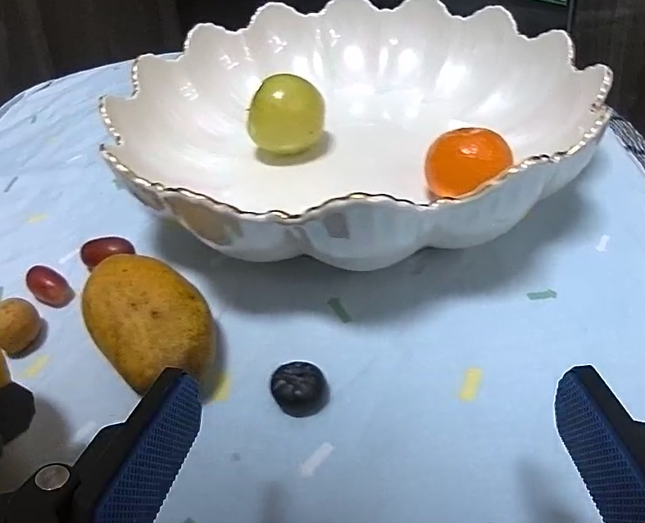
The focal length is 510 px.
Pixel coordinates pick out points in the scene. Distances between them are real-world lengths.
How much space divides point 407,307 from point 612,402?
0.428 ft

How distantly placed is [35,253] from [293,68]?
22.6 centimetres

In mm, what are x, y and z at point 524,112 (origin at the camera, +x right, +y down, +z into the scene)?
(125, -93, 288)

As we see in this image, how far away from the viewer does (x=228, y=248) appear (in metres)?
0.205

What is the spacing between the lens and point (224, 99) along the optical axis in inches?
13.34

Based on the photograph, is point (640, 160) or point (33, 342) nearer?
point (33, 342)

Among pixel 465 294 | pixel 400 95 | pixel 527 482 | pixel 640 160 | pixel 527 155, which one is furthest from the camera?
pixel 400 95

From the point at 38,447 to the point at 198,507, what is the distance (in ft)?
0.254

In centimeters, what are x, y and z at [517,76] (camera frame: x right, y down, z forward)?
(12.7, -12.2, 30.0)

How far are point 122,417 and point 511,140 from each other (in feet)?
0.848

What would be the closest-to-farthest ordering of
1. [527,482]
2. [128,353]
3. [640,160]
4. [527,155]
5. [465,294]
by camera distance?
[527,482]
[128,353]
[465,294]
[527,155]
[640,160]

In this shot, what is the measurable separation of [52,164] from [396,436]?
12.49 inches

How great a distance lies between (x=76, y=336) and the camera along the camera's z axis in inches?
8.66

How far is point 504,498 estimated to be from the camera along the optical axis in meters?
0.146

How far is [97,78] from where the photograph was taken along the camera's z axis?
1.502 feet

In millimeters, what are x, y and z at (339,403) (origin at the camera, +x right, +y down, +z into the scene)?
(6, 53, 184)

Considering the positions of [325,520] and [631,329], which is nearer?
[325,520]

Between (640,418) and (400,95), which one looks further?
(400,95)

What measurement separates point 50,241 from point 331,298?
7.00 inches

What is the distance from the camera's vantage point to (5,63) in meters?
0.550

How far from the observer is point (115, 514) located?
74mm

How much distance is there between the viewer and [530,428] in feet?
0.537

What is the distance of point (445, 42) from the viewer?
34.2cm
